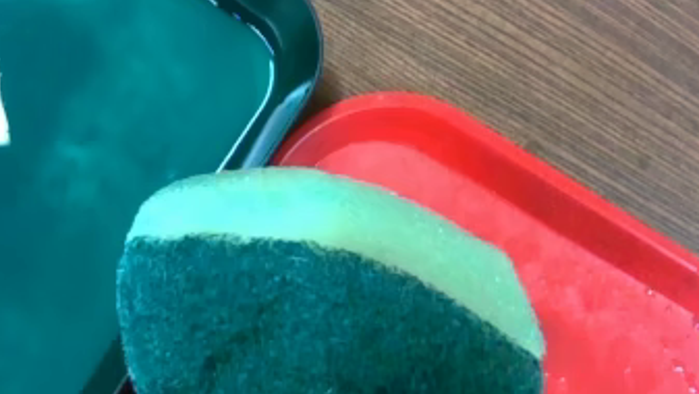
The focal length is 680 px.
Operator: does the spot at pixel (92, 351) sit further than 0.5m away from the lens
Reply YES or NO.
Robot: NO
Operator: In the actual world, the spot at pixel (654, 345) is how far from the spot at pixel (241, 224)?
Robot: Roughly 0.229m in a straight line.
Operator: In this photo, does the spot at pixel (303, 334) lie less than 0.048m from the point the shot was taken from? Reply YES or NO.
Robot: NO
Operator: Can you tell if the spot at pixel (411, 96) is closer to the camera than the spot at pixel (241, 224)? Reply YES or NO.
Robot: NO
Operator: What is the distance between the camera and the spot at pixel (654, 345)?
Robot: 0.262m, roughly.
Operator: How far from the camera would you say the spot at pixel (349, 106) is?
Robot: About 0.221m.
